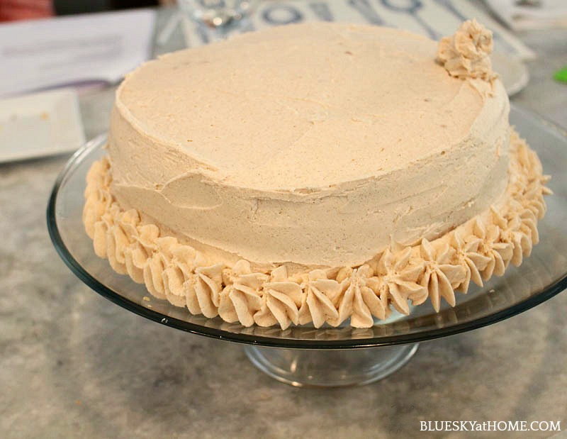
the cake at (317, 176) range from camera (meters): 0.552
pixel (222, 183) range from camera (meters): 0.556
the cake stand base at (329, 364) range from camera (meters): 0.659
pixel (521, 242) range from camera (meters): 0.601
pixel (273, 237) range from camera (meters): 0.563
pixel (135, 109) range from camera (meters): 0.619
